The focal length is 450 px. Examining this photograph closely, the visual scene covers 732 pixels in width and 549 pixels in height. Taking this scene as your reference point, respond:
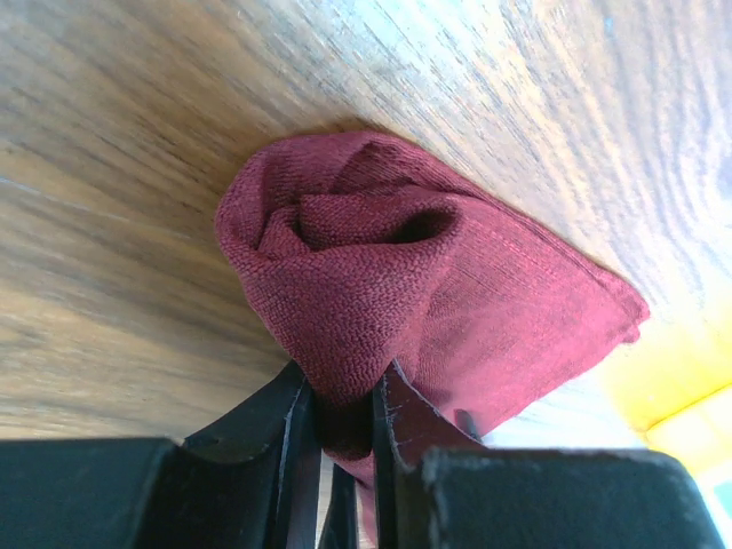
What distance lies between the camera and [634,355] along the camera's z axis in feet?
0.880

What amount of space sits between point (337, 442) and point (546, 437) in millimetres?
269

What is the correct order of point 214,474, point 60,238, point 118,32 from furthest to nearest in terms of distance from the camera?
point 60,238 → point 118,32 → point 214,474

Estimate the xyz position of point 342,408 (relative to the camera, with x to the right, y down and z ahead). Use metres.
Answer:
(-0.008, 0.033, 0.113)

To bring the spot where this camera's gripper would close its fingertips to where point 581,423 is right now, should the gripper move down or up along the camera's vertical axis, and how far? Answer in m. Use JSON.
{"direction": "down", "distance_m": 0.088}

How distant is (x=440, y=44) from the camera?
9.2 cm

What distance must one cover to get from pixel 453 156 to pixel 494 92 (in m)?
0.018

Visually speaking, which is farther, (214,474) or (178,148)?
(178,148)

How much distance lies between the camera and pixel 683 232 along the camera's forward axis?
0.593 feet

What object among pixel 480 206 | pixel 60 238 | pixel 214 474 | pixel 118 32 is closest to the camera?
pixel 214 474

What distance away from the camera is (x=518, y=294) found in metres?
0.164

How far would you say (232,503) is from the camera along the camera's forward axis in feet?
0.164

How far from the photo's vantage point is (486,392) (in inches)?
8.82

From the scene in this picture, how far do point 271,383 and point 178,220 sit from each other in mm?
43

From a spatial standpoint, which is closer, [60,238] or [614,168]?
[60,238]

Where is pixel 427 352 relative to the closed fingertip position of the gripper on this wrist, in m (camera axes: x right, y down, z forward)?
(0.029, 0.004, 0.022)

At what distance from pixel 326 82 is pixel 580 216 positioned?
102 millimetres

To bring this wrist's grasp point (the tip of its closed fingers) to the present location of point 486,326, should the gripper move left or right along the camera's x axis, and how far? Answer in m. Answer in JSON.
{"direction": "right", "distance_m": 0.052}

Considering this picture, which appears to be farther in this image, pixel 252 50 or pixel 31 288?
pixel 31 288

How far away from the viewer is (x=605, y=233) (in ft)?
0.534

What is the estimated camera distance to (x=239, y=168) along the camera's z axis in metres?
0.098

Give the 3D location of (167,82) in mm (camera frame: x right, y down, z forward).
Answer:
(-38, -36, 81)

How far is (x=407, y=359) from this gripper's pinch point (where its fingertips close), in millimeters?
20

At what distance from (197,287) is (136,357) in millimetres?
33

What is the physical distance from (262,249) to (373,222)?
0.028 metres

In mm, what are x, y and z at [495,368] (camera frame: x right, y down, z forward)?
(57, 42, 206)

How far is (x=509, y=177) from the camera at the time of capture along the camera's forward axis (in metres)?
0.126
